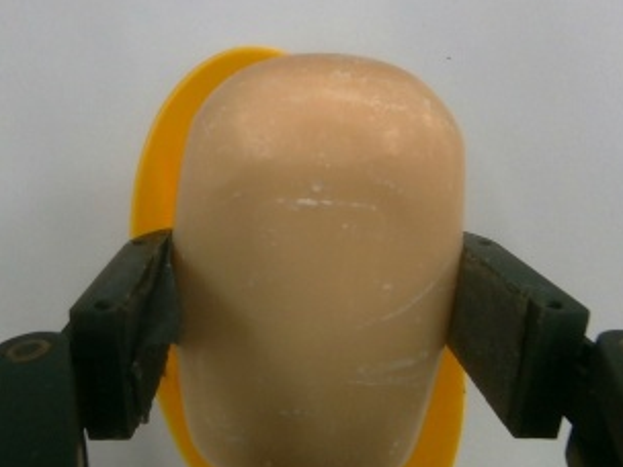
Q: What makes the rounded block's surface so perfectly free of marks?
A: It isn't; it has pale scuffs.
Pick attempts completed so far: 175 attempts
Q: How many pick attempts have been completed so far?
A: So far, 175 pick attempts have been completed.
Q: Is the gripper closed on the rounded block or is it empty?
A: The gripper's fingers are on either side of the block, holding it.
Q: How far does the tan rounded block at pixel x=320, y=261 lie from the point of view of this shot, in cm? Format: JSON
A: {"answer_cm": 8.1}
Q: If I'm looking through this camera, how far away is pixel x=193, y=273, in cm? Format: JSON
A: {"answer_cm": 8.6}
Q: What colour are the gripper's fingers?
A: The gripper's fingers are black.
